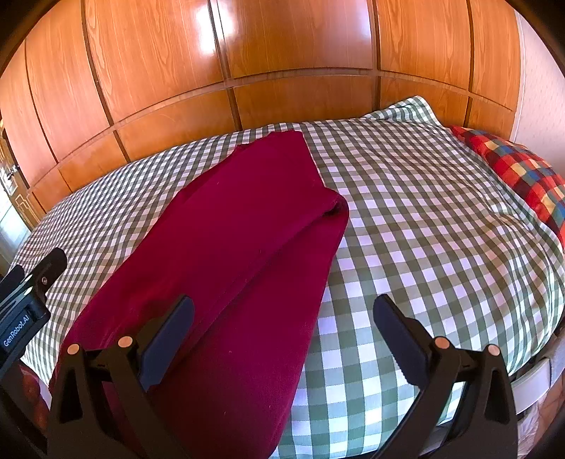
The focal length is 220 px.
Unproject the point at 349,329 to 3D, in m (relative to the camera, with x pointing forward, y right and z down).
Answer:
(0.169, 0.058, 0.079)

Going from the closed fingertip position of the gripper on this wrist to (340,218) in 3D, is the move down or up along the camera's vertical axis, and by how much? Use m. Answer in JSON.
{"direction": "up", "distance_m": 0.059}

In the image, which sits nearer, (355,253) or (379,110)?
(355,253)

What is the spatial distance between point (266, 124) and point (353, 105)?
0.837ft

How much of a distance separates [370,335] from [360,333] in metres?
0.010

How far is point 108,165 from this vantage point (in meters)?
0.520

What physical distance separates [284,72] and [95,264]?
0.596 m

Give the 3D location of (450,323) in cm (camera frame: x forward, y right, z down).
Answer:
(15.0, 16.2, 8.2)

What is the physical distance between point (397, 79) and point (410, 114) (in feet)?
0.370

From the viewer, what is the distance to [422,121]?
0.490 metres

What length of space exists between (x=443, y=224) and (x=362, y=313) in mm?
177

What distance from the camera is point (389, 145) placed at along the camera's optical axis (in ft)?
1.306

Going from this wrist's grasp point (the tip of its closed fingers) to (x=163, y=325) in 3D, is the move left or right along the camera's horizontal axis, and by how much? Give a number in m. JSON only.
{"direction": "left", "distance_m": 0.050}

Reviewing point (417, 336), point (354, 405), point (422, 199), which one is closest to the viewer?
point (417, 336)

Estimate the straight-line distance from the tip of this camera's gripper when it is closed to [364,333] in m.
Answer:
0.091

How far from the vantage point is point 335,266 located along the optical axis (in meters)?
0.209

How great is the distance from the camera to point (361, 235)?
0.775 ft

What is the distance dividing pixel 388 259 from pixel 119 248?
400 mm

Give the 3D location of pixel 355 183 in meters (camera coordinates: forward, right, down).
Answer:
(0.310, 0.111, -0.083)

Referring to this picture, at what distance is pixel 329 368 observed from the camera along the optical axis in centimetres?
15.0

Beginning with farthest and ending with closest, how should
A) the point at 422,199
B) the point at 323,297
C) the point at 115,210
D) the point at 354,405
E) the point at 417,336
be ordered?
1. the point at 115,210
2. the point at 422,199
3. the point at 323,297
4. the point at 354,405
5. the point at 417,336

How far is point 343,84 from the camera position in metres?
0.461

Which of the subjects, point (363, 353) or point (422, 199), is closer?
point (363, 353)

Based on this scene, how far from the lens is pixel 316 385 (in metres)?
0.142

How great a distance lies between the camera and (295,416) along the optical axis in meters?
0.125

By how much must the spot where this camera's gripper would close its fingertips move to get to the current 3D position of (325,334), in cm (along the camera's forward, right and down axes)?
(3.9, 3.6, 4.5)

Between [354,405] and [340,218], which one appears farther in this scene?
[340,218]
